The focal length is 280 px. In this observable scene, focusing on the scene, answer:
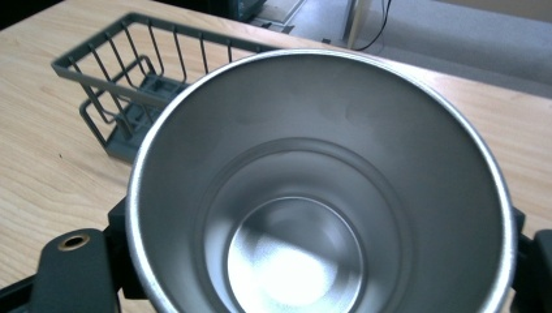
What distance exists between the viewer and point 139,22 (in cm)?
25.5

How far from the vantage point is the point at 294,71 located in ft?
0.247

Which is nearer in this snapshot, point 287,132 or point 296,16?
point 287,132

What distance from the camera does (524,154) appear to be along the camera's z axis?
0.974 feet

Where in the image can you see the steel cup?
(313, 196)

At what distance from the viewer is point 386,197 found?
8.6cm

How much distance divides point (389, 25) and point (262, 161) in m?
2.005

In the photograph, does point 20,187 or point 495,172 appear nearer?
point 495,172

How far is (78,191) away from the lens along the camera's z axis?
257 millimetres

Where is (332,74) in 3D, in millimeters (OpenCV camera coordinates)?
(15, -21, 75)

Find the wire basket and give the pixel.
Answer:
(156,84)

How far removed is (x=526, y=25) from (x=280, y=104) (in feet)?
8.278

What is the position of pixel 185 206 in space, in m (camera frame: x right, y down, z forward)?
(-0.024, 0.013, 0.075)

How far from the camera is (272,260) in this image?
0.356 feet

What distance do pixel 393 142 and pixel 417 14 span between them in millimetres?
2221

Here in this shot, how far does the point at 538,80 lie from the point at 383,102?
197.6 centimetres

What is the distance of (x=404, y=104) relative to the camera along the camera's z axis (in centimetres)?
6.9

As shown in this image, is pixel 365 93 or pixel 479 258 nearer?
pixel 479 258

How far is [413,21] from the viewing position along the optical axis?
181.2cm
